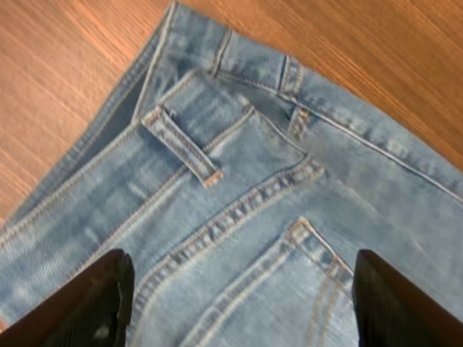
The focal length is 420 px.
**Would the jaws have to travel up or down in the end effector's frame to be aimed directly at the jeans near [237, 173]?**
Shift down.

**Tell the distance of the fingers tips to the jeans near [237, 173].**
Around 17.2 cm, I'd say.

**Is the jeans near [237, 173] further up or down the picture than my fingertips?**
The jeans near [237, 173] is further up in the picture.

